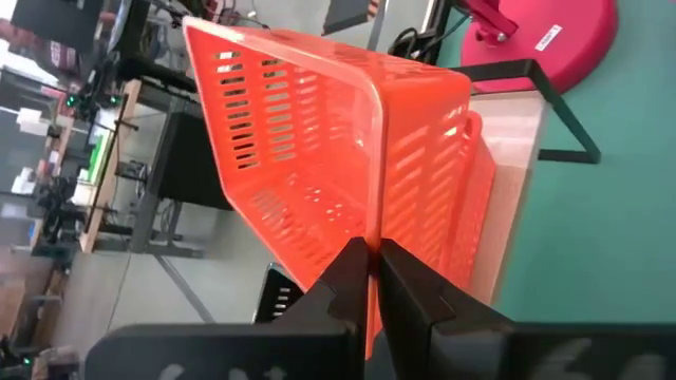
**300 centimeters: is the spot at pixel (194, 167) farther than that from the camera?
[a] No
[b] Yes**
[a]

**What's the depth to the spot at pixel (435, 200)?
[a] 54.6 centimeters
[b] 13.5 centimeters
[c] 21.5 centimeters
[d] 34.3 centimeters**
[b]

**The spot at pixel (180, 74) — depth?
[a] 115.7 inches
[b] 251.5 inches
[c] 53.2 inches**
[a]

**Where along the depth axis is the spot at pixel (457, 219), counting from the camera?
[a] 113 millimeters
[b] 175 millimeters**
[b]

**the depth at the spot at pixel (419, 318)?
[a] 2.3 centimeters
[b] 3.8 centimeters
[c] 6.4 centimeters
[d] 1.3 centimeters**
[c]

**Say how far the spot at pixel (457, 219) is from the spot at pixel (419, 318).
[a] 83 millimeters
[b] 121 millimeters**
[b]

